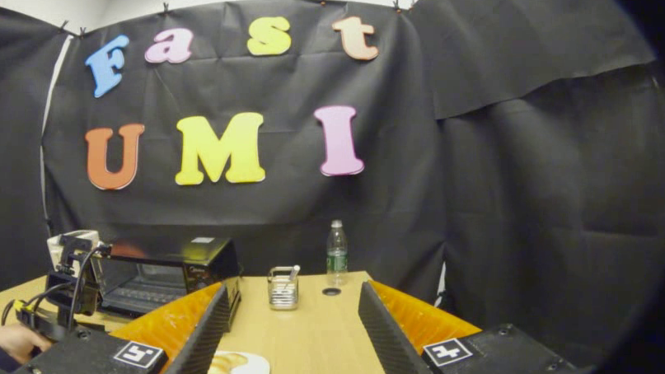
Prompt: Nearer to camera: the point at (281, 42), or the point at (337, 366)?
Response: the point at (337, 366)

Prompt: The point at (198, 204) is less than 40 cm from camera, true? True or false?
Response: false

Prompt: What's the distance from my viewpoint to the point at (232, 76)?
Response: 99.1 cm

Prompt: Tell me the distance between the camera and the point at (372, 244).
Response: 100.7 cm

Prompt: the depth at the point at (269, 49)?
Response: 103.6 cm

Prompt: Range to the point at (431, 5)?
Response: 90.4 cm

